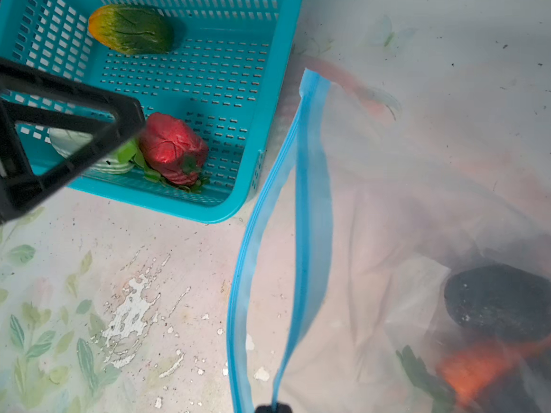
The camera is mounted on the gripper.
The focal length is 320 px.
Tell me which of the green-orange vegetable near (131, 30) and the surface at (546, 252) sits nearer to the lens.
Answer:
the surface at (546, 252)
